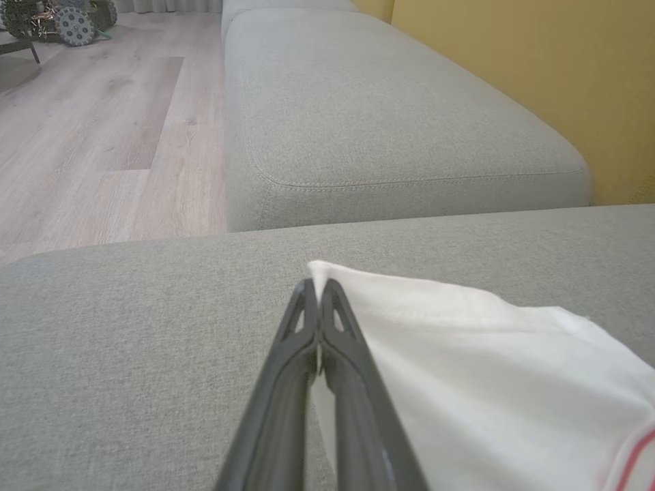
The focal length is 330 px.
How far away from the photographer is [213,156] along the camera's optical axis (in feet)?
3.534

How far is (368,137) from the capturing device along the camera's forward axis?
47.2 centimetres

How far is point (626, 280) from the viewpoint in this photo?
10.49 inches

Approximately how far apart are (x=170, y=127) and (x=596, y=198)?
1257mm

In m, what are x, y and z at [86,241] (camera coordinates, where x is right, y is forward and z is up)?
(-0.565, 0.757, 0.011)

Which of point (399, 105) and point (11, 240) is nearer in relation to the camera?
point (399, 105)

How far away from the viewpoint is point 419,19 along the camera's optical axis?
1.071m

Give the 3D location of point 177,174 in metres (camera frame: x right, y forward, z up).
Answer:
(-0.446, 0.987, 0.212)

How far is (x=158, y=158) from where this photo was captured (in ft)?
3.438

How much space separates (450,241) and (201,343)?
218 millimetres

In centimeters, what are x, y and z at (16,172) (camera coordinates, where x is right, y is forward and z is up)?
(-92.1, 93.6, 21.7)

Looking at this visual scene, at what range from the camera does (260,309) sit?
226mm

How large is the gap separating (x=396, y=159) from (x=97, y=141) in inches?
43.69

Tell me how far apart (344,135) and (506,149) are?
0.786ft

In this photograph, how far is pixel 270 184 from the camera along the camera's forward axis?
42.7 centimetres

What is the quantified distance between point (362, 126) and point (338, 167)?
96 millimetres

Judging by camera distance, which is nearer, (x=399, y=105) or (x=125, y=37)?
(x=399, y=105)

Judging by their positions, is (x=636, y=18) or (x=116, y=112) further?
(x=116, y=112)

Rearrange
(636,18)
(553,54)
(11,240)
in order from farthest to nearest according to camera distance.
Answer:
1. (11,240)
2. (553,54)
3. (636,18)

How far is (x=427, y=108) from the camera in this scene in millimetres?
547

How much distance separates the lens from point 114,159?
1028 mm

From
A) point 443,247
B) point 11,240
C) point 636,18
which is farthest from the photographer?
point 11,240

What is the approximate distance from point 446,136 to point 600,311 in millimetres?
328
